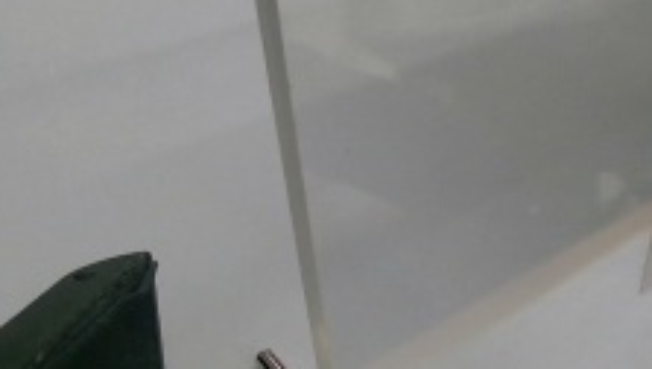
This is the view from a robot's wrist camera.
Query: From the camera's point of view, is the spot at pixel <252, 7> or the spot at pixel <153, 142> farther away?
Result: The spot at pixel <252, 7>
Query: Report the depth value at the spot at pixel <618, 329>.
Result: Around 7 inches
Query: distance camera the spot at pixel <226, 4>
Result: Around 13 inches
Query: Give the 3D distance separating the spot at pixel <10, 291> and the spot at pixel <153, 142>.
Result: Around 3 inches
Query: Find the distance between the spot at pixel <10, 98> and the camera.
Result: Around 10 inches
